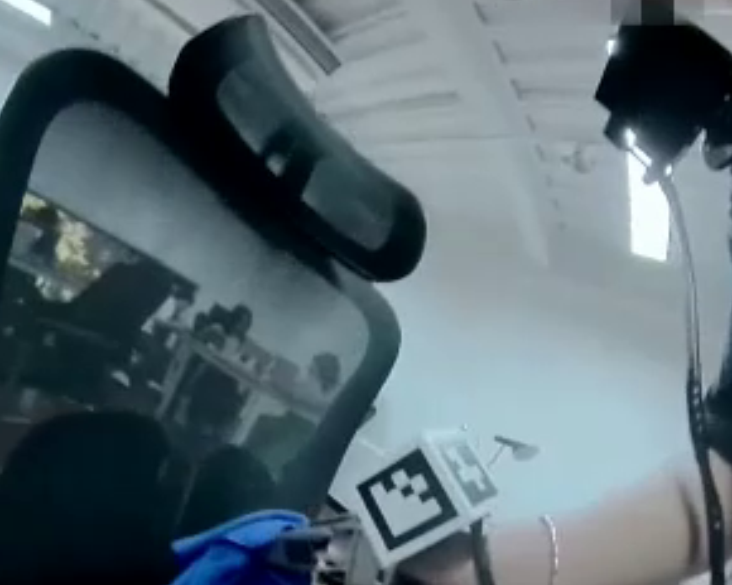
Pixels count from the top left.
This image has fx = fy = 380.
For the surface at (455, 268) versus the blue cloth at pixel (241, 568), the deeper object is the surface at (455, 268).
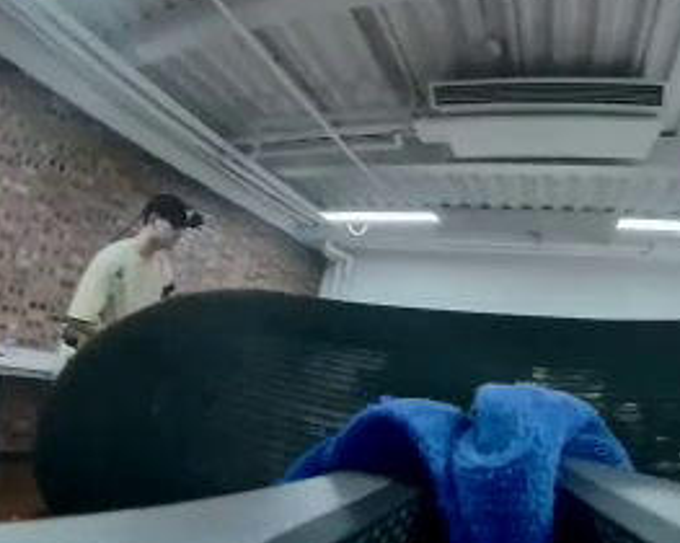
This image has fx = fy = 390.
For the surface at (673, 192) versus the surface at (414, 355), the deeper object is the surface at (673, 192).
